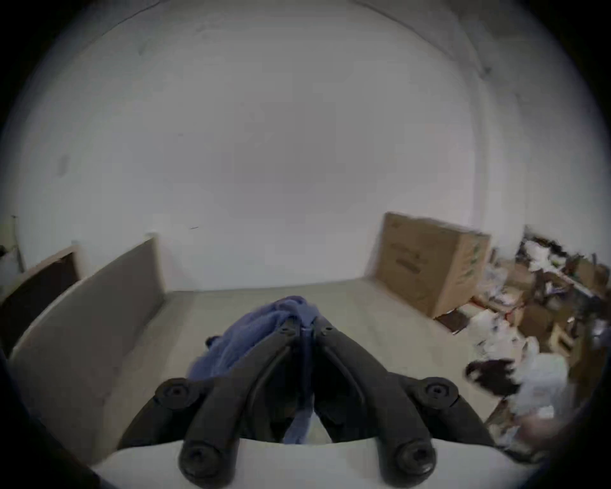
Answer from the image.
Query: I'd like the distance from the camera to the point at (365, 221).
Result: 1185 millimetres
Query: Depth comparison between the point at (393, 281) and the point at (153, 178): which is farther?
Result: The point at (393, 281)
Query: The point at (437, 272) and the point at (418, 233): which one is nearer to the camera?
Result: The point at (437, 272)
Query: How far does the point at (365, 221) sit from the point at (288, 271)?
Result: 612 millimetres
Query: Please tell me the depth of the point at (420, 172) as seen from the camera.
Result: 1202 millimetres
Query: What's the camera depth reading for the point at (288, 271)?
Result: 1128 millimetres
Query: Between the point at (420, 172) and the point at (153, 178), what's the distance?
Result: 1867 millimetres
